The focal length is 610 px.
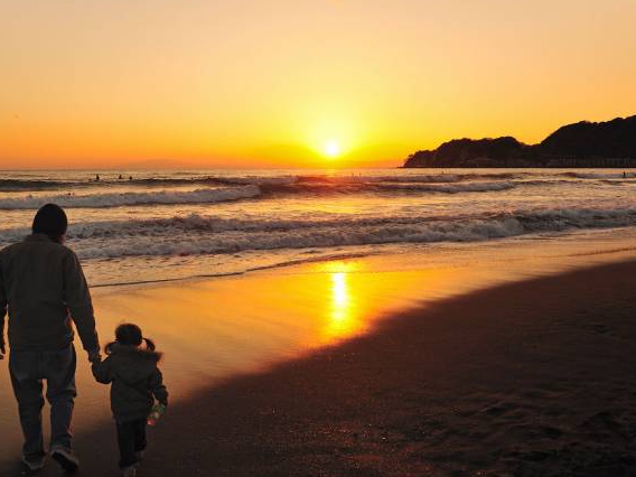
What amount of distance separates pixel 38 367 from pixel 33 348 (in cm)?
13

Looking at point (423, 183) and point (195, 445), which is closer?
point (195, 445)

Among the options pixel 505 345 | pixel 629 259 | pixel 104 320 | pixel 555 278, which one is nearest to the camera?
pixel 505 345

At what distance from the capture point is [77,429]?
15.0ft

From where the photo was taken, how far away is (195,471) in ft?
12.6

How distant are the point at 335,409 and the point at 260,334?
2.62 m

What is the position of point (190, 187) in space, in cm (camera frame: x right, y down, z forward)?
(-1052, -421, 4982)

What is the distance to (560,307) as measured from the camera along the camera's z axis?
333 inches

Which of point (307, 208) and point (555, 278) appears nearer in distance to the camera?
point (555, 278)

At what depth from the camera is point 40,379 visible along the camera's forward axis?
4.02m

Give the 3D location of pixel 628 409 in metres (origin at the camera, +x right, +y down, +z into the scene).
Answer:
(2.26, 1.24, 4.61)

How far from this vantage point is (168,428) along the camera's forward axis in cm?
460

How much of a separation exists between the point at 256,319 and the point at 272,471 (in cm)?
427

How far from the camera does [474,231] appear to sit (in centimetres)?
1944

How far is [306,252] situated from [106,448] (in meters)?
11.3

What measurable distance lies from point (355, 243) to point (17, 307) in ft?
45.5

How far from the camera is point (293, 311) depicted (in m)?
8.49

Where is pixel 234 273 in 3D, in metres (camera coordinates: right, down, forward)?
(-1.64, 0.69, 11.91)

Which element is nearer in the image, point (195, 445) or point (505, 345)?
point (195, 445)

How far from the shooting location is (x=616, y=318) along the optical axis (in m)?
7.62

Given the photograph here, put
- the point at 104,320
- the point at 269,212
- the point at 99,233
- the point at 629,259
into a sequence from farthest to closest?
the point at 269,212, the point at 99,233, the point at 629,259, the point at 104,320

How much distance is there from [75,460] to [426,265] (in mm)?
9804

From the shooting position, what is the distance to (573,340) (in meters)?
6.65
